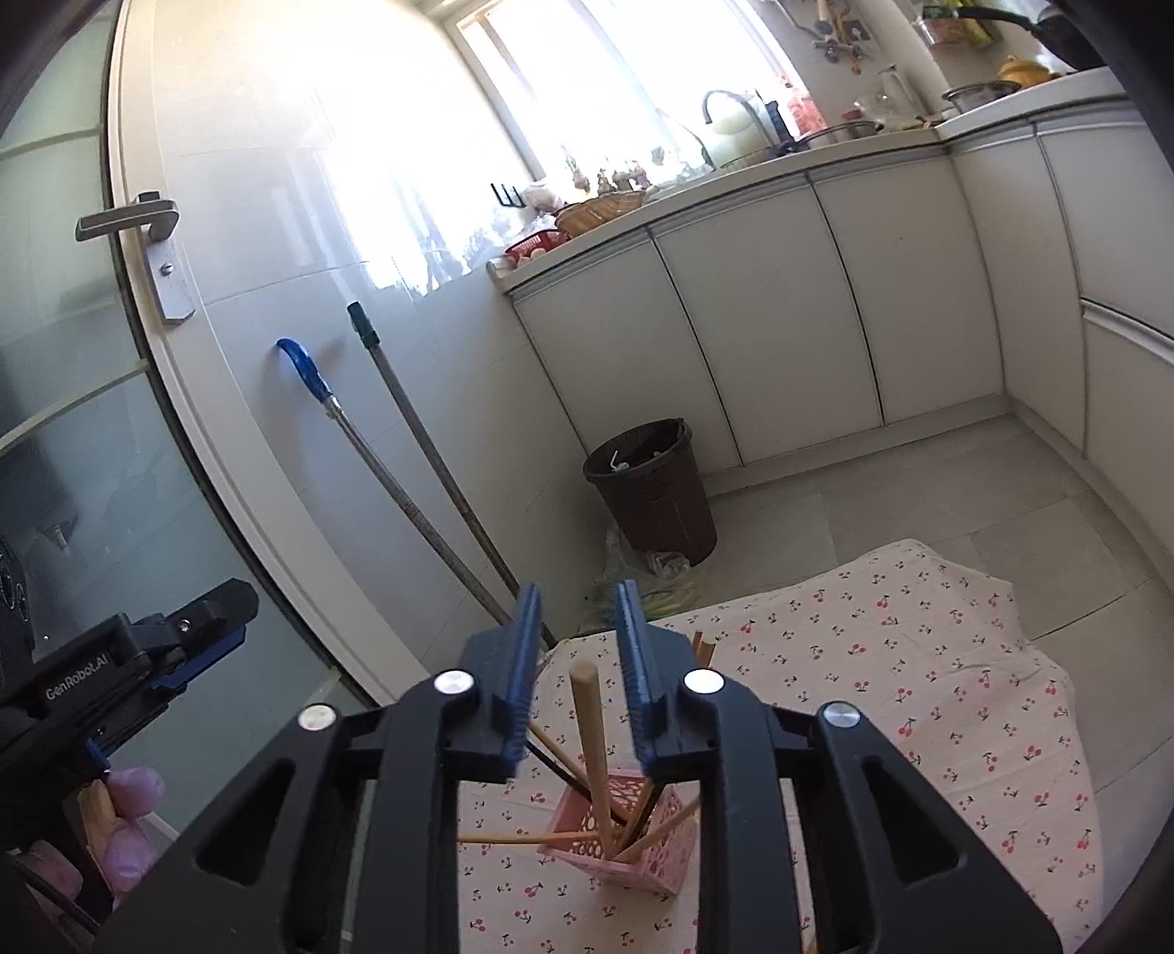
(1) If the image were rotated by four quarter turns, would the cloth at [907, 634] sit on the left or right?
Options: left | right
Solution: right
(2) Measuring sideways from the cloth at [907, 634], which edge of the frame, left or right, could a ruler reach only in the longest distance?
Options: left | right
Solution: left
